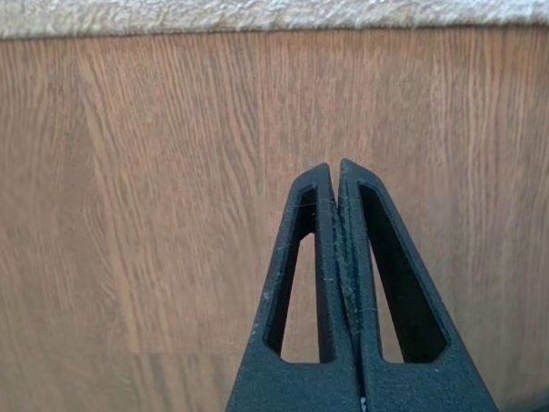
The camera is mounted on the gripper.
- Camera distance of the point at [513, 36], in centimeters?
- Roughly 40.9 centimeters.
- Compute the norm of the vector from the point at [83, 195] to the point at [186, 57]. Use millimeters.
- Roughly 141 millimeters.
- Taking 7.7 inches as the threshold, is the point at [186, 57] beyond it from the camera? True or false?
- True.
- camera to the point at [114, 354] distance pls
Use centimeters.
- Roughly 53.6 centimeters.
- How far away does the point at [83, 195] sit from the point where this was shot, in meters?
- Roughly 0.473 meters.
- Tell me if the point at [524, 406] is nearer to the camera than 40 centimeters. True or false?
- False.
